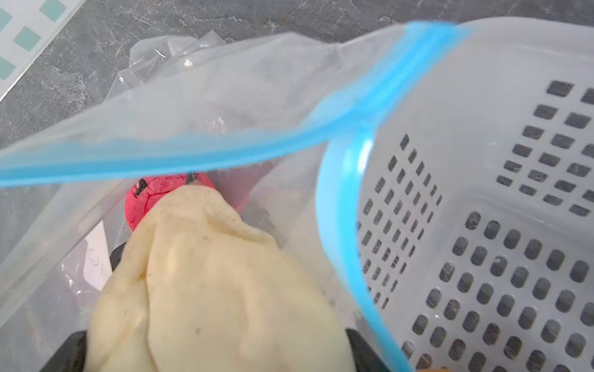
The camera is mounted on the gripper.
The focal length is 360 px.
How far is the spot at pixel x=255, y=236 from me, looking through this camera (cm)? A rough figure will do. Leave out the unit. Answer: 10
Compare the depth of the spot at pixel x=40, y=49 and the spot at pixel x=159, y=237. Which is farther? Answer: spot at pixel x=40, y=49
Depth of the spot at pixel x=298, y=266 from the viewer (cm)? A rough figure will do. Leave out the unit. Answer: 9
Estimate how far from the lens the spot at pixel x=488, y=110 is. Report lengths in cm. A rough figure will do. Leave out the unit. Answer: 18
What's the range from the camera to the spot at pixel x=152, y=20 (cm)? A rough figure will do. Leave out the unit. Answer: 37
